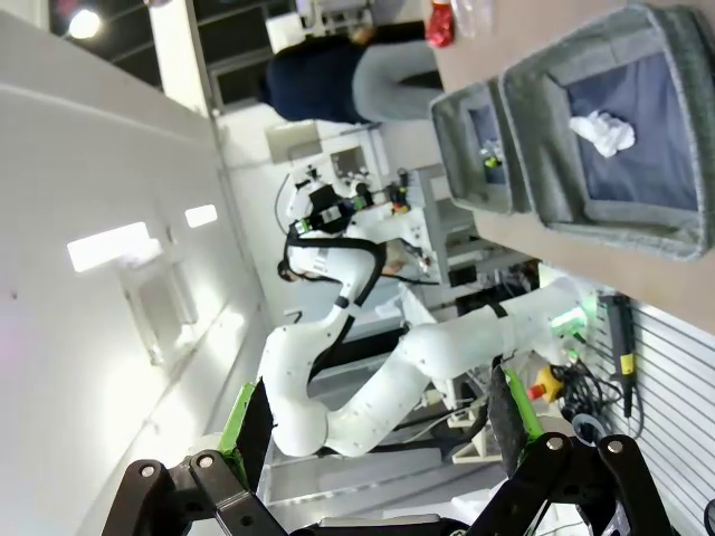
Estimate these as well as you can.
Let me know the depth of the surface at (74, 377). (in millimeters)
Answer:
1601
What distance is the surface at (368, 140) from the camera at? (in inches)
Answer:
204.8
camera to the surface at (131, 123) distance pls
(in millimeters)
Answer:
2855
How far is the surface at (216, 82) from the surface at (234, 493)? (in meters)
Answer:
6.303
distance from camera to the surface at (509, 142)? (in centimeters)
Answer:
55.0
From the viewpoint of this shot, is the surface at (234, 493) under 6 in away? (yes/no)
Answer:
yes
